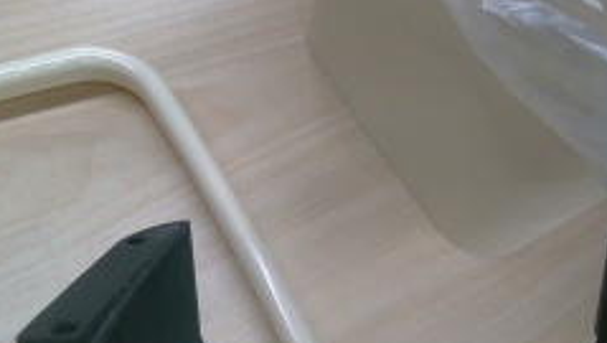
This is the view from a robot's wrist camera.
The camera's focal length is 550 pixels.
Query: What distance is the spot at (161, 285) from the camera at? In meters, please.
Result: 0.082 meters
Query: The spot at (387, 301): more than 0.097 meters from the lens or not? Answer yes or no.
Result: yes
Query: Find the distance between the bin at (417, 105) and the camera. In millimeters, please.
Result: 193 millimeters
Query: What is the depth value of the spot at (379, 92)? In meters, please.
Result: 0.210 meters
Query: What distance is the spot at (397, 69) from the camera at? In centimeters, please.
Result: 19.5 centimeters
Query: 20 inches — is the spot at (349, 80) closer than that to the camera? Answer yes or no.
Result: yes
